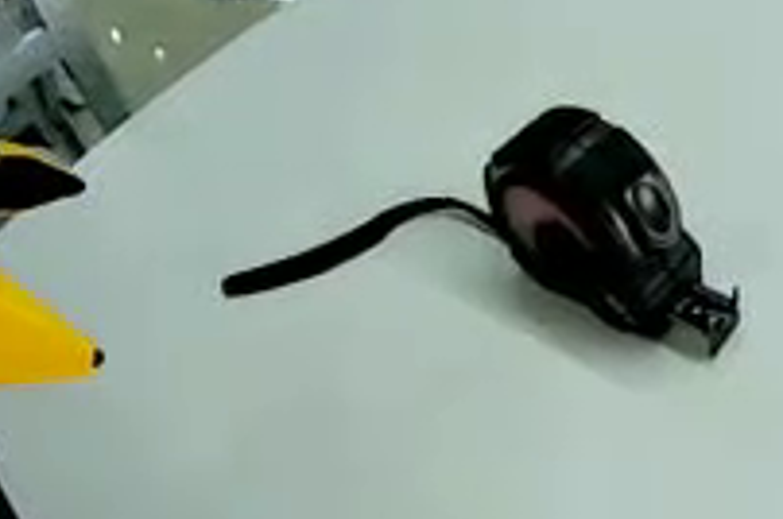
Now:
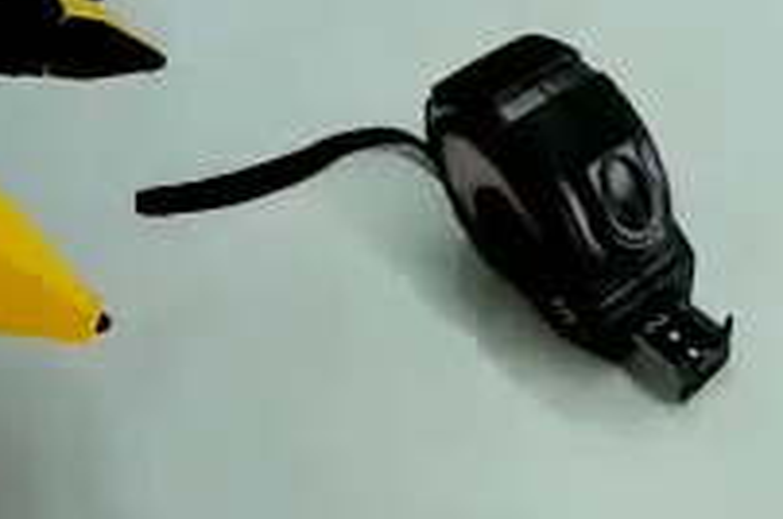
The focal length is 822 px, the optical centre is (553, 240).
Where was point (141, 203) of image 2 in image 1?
[227, 287]
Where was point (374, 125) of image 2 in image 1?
[419, 197]
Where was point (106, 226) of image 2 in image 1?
[188, 310]
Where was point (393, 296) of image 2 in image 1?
[470, 323]
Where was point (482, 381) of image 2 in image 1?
[557, 372]
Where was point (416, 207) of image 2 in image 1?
[469, 253]
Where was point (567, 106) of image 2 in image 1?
[601, 153]
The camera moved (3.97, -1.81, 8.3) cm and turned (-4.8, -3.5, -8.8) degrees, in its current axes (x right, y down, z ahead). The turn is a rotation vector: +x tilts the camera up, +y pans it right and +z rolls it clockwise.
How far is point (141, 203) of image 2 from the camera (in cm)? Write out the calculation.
Match in image 1: (227, 287)
Lens distortion: too large to triangulate
Depth ≈ 34.3 cm
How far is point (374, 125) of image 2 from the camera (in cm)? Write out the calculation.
Match in image 1: (419, 197)
Lens distortion: small
With the camera's turn undone = (419, 197) rotated by (4.8, 3.5, 8.8) degrees = (482, 112)
Disparity in x = 482 - 374 = 108 px
Pixels from centre = 482 - 553 = -71 px
Depth = (focal length * move right - pixels from centre * move ahead) / disparity = (822 * 3.97 - (-71) * 8.3) / 108 = (3263.34 - (-589.3)) / 108 = 3852.64 / 108 = 35.7 cm
